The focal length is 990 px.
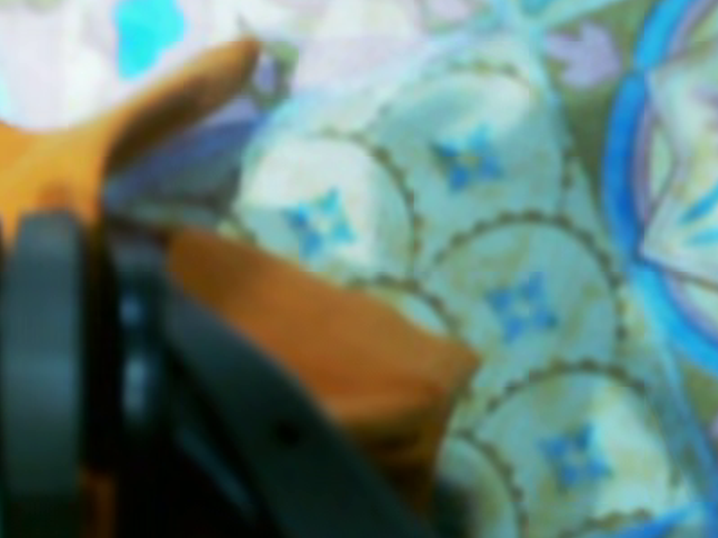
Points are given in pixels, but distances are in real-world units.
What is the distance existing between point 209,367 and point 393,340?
0.083 m

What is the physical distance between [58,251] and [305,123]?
8.9cm

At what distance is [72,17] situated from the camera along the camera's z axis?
6.68 inches

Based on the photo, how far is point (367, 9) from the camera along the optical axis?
18.3cm

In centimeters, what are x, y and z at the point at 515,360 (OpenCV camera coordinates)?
(2.5, 1.7, 18.8)

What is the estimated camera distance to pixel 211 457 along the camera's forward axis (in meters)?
0.083

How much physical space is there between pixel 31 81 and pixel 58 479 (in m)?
0.102

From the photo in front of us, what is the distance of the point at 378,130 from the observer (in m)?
0.183

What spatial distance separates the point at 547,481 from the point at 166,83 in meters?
0.097

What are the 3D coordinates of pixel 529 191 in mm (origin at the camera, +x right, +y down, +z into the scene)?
(27, -13, 189)

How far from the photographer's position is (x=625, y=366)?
193 millimetres

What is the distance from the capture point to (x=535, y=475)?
0.618 feet

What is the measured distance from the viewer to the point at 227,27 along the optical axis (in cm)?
17.7

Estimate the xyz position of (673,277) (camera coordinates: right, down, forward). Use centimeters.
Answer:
(5.2, 0.2, 19.5)

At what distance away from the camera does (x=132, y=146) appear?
0.165m

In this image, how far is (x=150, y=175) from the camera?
0.172m
